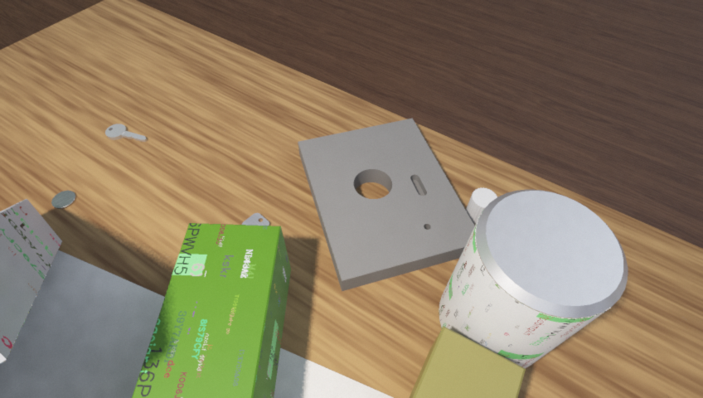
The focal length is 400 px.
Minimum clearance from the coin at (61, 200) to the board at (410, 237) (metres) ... 0.197
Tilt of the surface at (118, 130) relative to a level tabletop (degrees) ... 1
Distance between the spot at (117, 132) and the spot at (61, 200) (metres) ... 0.084
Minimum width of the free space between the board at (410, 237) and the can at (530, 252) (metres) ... 0.015
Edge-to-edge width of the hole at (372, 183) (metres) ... 0.033
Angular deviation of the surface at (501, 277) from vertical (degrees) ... 46
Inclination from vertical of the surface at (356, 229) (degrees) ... 90
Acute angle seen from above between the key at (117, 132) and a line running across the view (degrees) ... 10
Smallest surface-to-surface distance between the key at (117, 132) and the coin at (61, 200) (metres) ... 0.066
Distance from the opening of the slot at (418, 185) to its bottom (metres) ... 0.007
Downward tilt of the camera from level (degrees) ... 53
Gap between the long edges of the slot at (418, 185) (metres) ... 0.008
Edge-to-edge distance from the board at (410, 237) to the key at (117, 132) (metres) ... 0.151
